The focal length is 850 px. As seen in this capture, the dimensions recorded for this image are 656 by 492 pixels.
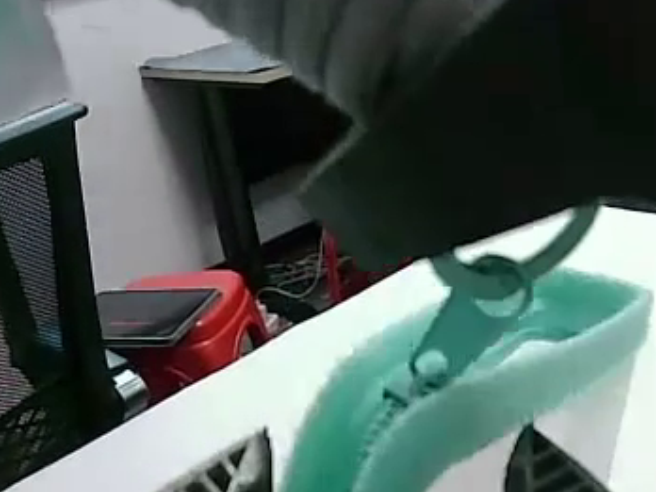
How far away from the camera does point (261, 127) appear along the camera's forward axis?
2.559 m

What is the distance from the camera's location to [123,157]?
247.5 centimetres

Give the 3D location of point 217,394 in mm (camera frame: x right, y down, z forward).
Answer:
(-76, 103, 582)

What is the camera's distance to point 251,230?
2577mm

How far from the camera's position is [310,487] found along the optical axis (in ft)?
0.376

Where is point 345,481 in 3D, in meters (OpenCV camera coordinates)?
(0.002, 0.032, 0.116)

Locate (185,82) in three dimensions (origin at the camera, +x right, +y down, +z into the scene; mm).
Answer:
(-424, -487, 2563)

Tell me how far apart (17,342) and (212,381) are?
19.9 centimetres

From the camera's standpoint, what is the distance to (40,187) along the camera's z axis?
0.654 m

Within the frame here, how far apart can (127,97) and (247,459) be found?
8.033 ft

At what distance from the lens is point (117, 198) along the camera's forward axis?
8.135 ft

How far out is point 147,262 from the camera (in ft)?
8.432

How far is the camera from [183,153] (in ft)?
8.513

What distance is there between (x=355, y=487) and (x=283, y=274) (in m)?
2.452

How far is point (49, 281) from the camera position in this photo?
0.696 metres
